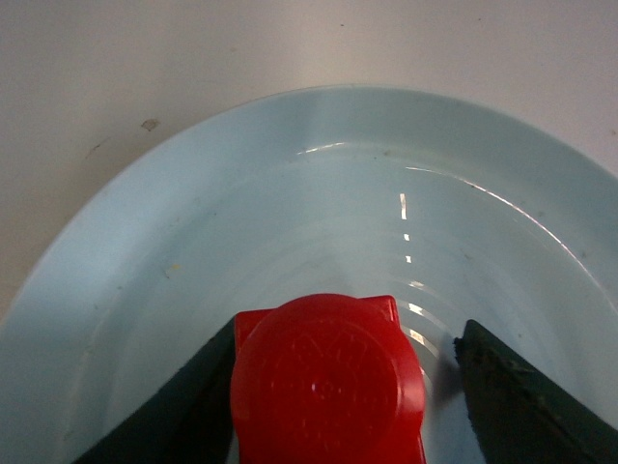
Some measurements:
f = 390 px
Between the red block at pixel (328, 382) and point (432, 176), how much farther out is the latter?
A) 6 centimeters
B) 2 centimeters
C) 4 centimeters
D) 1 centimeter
A
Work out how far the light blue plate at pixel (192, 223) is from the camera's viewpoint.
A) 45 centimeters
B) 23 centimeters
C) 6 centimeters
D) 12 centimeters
D
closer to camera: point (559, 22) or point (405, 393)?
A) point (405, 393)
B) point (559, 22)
A
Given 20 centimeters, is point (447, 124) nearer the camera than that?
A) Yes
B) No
A
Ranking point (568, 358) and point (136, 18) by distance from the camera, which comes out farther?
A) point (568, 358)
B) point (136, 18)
B
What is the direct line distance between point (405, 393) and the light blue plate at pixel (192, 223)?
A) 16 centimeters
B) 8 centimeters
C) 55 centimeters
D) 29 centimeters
B
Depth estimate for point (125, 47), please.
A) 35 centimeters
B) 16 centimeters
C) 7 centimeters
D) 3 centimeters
B
